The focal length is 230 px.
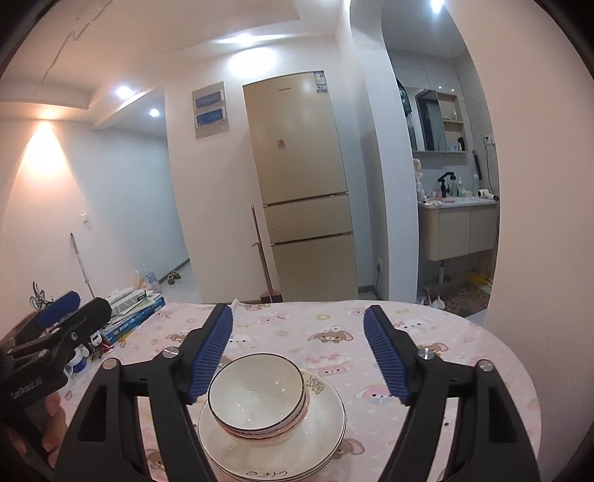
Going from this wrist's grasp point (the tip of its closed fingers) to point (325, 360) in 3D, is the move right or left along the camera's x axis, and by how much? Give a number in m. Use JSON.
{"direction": "right", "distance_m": 0.058}

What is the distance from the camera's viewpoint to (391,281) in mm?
1531

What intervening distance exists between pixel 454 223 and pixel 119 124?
3895 mm

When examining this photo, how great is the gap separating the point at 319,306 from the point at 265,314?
0.15m

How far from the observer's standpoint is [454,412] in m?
0.20

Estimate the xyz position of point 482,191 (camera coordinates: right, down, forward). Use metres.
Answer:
(1.588, -0.478, 1.417)

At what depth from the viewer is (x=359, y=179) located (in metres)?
1.76

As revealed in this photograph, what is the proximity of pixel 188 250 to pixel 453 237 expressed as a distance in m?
2.28

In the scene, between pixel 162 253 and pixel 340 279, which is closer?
pixel 340 279

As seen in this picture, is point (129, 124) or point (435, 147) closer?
point (435, 147)

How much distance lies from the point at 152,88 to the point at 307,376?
106.25 inches

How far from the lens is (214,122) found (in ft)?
5.51

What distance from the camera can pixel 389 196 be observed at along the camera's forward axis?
53.74 inches

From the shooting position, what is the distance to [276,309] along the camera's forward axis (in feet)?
2.06

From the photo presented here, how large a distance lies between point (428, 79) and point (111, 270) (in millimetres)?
3988

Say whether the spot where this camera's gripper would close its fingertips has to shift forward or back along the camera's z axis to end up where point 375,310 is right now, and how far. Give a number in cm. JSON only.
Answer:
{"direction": "back", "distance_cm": 2.4}

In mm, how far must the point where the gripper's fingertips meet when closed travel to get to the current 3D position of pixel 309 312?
475

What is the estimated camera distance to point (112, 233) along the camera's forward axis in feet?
7.11

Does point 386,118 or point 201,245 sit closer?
point 386,118

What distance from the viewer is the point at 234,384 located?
0.809 feet

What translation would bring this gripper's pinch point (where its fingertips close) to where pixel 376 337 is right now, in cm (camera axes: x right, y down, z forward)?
(3.7, 0.5, -3.3)

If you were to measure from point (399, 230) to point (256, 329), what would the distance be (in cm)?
122.7

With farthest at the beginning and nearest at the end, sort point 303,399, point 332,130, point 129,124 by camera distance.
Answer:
point 129,124 > point 332,130 > point 303,399

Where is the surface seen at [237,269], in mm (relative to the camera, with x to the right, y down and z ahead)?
(-531, 198, 2017)

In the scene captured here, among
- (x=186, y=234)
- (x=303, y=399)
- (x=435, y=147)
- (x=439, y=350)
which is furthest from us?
(x=186, y=234)

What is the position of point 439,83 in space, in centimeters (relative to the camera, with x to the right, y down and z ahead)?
(137.0, -156.5, 141.7)

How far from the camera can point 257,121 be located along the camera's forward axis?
48.04 inches
